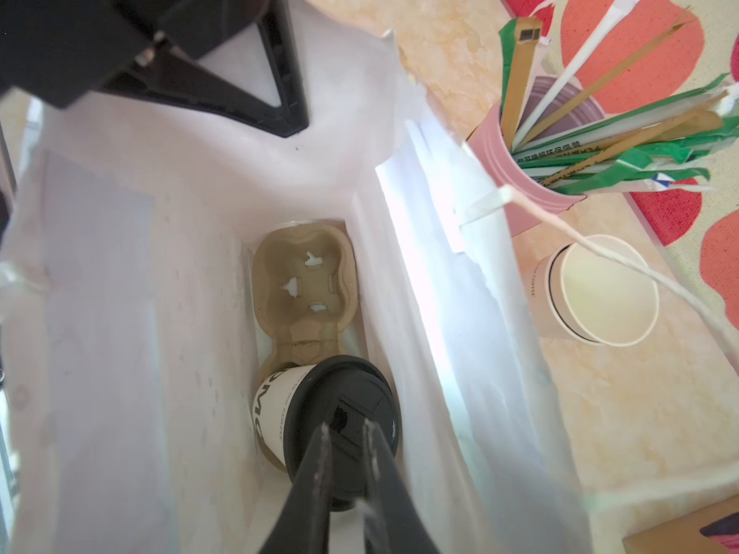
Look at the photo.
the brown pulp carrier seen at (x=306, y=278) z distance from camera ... 310mm
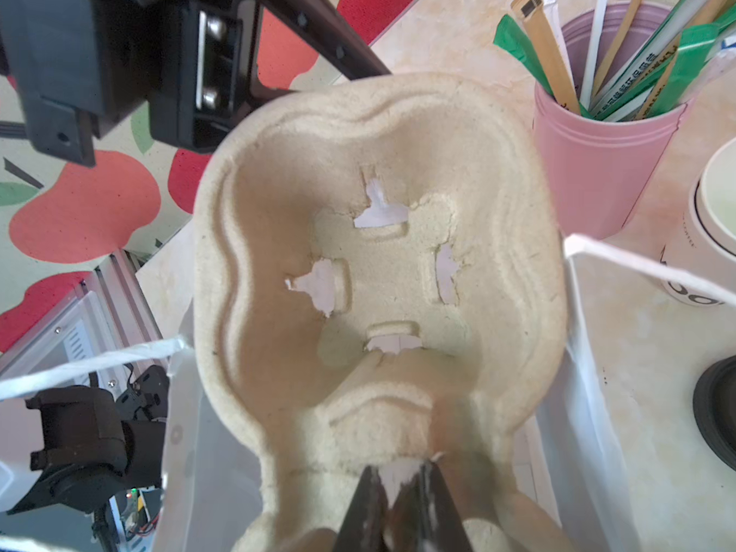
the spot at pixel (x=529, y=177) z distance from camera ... 100mm
